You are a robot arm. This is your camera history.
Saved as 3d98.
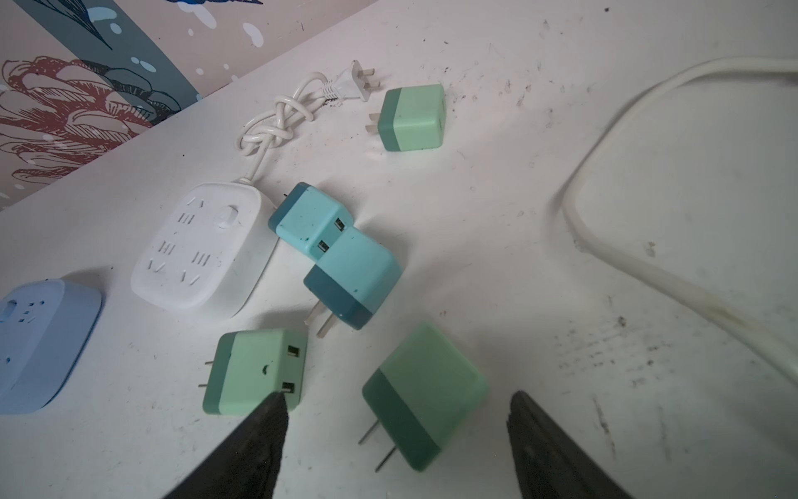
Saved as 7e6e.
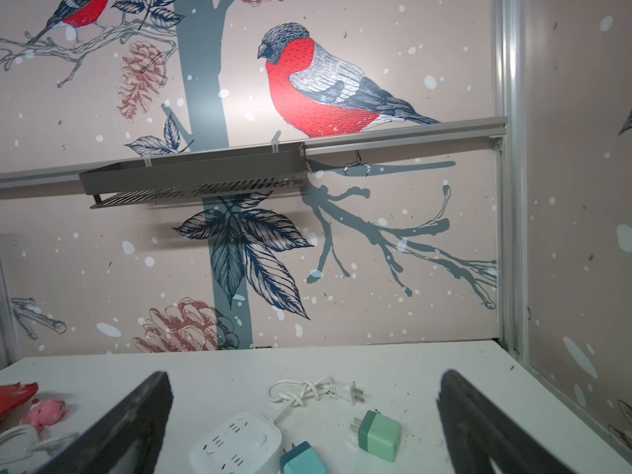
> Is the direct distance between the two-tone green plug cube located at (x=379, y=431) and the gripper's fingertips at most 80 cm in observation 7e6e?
yes
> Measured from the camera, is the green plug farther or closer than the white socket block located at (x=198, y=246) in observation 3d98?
closer
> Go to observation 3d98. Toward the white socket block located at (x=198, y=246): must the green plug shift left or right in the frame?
left
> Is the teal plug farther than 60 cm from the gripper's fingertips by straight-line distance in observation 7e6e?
no
